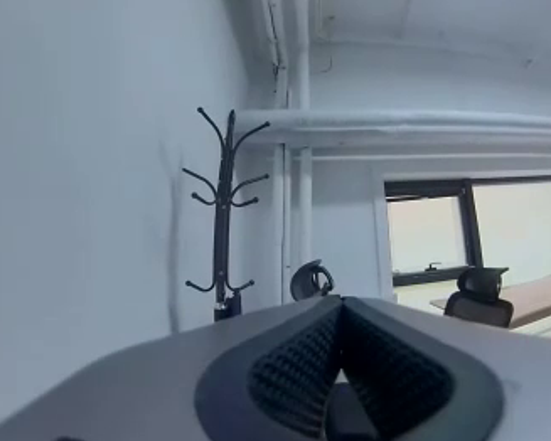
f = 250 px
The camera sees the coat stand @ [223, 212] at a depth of one hundred two centimetres.
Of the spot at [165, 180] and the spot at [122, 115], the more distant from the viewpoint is the spot at [165, 180].
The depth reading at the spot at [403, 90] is one hundred eighty centimetres.
